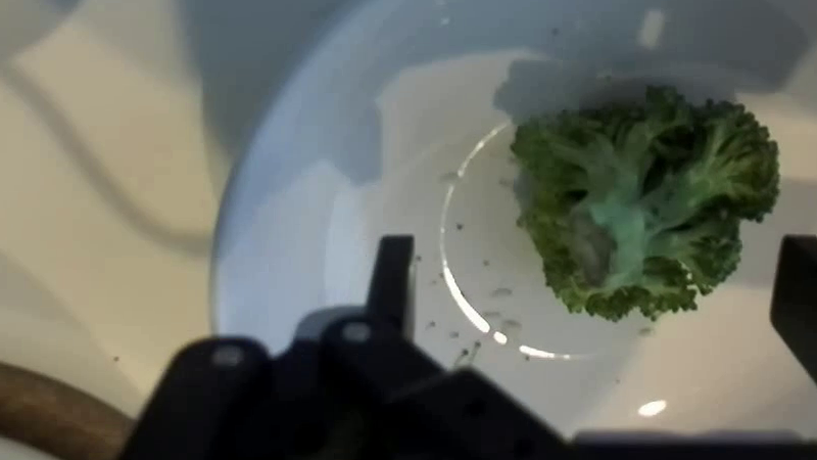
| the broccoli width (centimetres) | 6 |
